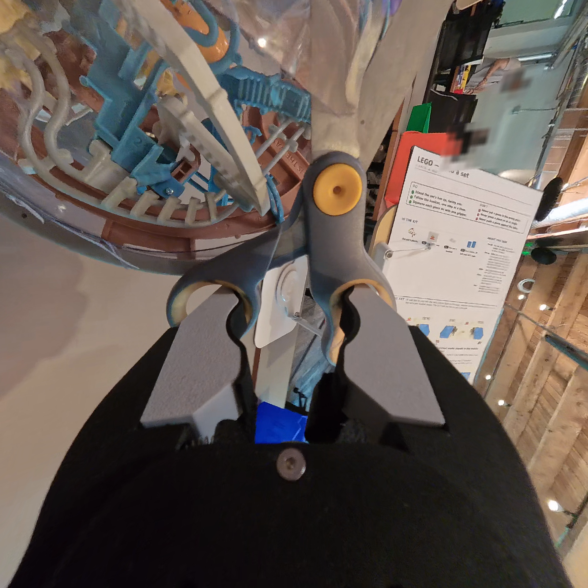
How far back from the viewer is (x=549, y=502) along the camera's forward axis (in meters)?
3.17

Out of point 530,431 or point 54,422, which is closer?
point 54,422

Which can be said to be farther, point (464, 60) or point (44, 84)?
point (464, 60)

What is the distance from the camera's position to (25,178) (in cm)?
9.1

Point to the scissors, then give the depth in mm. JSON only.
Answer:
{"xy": [333, 216], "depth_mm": 91}

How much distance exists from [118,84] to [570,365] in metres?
6.04

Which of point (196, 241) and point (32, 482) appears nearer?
point (196, 241)

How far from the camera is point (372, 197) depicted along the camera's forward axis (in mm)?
3413

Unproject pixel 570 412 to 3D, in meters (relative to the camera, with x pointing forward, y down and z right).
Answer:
(3.402, 1.628, 3.812)

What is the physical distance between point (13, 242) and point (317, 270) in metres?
0.19

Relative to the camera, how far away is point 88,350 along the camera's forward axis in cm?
20.4

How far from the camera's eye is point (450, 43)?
2.82 m

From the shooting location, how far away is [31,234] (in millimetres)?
157

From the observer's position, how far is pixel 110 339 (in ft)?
0.71

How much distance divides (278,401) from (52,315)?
0.52 metres

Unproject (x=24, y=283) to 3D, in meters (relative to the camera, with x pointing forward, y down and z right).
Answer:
(0.160, -0.007, -0.175)

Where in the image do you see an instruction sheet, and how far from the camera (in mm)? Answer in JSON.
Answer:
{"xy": [458, 254], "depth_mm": 398}

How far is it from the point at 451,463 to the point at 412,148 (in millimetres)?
379

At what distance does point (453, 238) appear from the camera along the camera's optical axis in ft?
1.27
